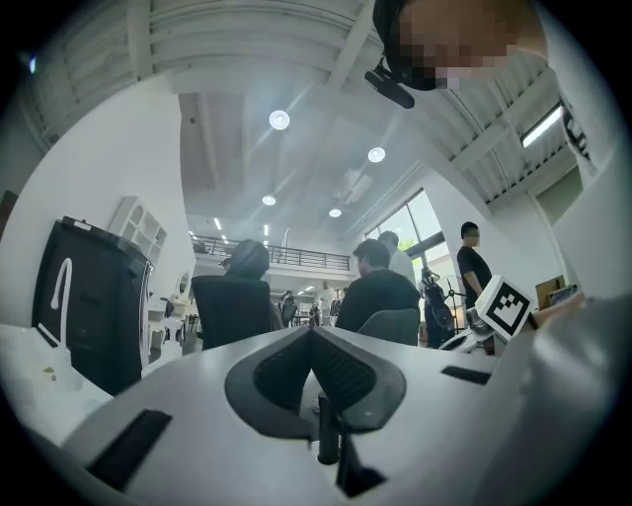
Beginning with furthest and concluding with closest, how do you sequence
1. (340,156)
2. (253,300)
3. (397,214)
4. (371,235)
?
(371,235) → (397,214) → (340,156) → (253,300)

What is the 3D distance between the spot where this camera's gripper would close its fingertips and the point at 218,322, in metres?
0.782

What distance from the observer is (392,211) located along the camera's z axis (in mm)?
5090

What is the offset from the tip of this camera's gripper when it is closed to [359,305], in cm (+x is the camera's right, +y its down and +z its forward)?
(22.6, 21.6, 60.4)

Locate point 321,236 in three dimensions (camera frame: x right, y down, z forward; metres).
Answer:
(0.359, -0.808, 7.244)

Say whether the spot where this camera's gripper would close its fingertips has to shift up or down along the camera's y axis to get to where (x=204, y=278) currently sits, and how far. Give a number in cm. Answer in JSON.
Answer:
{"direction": "down", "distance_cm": 7.1}

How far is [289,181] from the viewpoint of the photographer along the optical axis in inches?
203.83

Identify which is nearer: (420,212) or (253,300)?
(253,300)

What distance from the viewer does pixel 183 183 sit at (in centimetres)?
445.2

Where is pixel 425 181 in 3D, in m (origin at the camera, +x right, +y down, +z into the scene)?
(3.406, -2.206, 3.664)

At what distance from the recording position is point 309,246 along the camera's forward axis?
684.9 cm

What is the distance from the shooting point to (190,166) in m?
4.035

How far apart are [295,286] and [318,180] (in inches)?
175.93

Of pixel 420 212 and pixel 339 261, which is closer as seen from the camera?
pixel 420 212

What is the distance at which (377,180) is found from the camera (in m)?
4.616

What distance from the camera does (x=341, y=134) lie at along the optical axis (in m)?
3.722

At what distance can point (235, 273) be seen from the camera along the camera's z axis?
27.38 inches

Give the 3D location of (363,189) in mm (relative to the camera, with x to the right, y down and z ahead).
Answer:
(1818, -2337, 5022)

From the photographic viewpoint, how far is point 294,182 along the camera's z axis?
521.4cm

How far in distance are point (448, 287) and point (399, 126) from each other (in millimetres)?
3842

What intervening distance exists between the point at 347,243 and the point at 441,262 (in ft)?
15.166

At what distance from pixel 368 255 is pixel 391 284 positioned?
0.754 ft

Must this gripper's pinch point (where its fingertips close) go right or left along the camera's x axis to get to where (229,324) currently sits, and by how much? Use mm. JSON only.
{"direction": "left", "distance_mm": 425}

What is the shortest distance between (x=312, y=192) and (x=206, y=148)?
13.543 feet

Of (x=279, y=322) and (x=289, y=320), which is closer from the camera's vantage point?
(x=279, y=322)

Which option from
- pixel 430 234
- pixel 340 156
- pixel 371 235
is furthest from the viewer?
pixel 371 235

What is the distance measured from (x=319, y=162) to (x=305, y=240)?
346.3 cm
